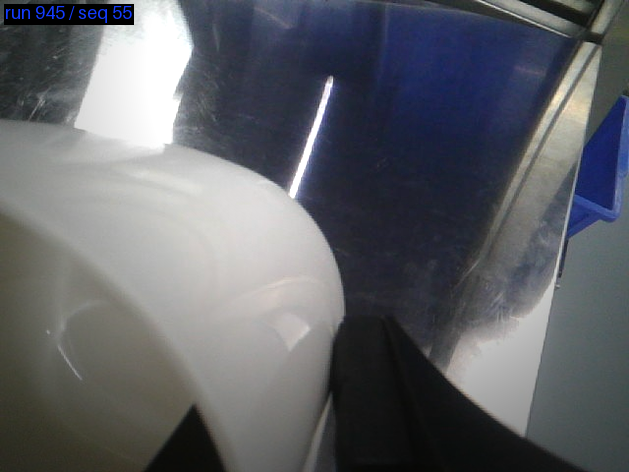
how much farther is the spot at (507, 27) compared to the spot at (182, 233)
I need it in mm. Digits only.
460
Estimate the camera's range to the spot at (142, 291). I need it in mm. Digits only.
68
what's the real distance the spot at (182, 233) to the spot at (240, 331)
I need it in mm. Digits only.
20
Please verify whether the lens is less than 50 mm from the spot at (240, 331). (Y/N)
N
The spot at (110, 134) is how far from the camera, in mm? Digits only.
403
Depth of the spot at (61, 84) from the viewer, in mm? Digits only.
421
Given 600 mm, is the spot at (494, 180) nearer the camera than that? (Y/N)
Y
